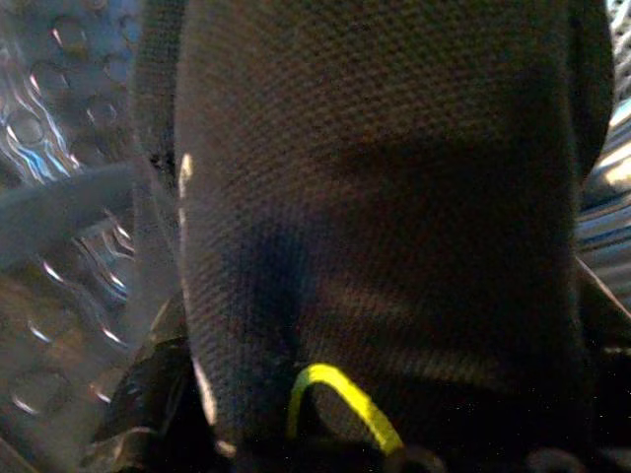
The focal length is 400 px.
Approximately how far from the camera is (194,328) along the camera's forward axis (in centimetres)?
5.7

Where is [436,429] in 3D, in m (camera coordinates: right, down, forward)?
(0.017, 0.028, 0.057)

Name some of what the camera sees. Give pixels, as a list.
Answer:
- dark mesh garment (395, 198)

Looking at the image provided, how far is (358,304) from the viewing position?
56 millimetres

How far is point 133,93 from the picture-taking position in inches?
2.81

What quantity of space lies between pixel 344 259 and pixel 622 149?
440mm

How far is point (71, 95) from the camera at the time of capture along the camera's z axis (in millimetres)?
305

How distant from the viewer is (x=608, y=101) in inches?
2.84

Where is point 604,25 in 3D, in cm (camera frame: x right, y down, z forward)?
(5.1, -3.7, 7.0)

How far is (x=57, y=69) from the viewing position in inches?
11.82

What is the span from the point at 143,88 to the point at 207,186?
0.028m

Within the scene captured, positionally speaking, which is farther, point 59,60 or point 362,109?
point 59,60

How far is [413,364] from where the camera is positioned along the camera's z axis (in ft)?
0.186

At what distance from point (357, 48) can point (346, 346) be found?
41mm

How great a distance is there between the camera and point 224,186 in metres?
0.055

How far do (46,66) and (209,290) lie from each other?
0.334m

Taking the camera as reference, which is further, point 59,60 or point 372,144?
point 59,60
